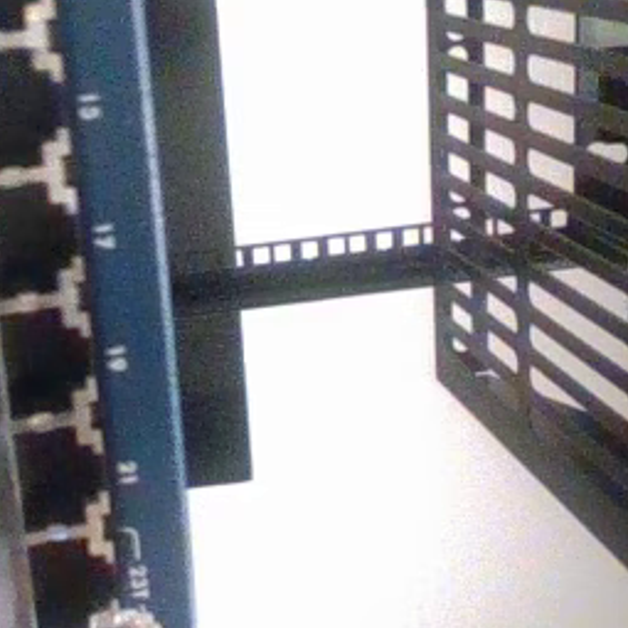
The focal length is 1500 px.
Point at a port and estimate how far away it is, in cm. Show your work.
Position in the image: (30, 230)
Edge pixels: (27, 185), (39, 292)
Size in the image = √((39 − 27)² + (292 − 185)²) = 108 px
Physical size ≈ 1.2 cm
Distance = focal length × physical size / size in the image = 1500 × 1.2 / 108 = 16.7 cm
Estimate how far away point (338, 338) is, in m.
4.08
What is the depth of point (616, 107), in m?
0.43
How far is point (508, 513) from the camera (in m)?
4.32
